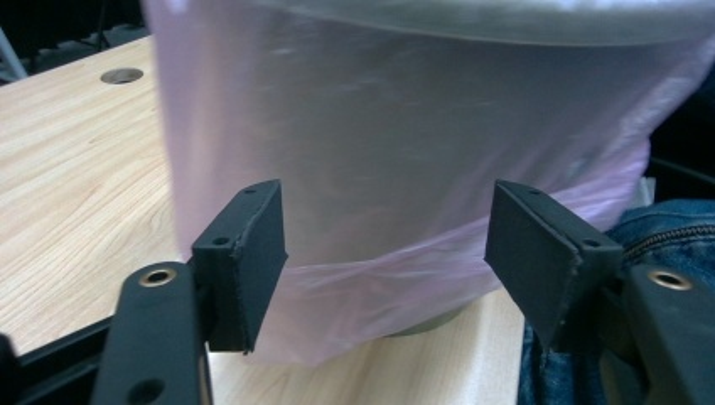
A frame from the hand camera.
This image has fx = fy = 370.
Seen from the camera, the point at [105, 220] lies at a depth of 28.5 centimetres.
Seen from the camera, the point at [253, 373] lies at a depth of 20.9 centimetres.
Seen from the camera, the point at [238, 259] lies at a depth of 7.3 centimetres.
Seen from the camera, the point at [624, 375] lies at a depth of 6.2 centimetres.
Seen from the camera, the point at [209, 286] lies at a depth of 7.3 centimetres.
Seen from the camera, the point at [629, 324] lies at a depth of 6.2 centimetres.
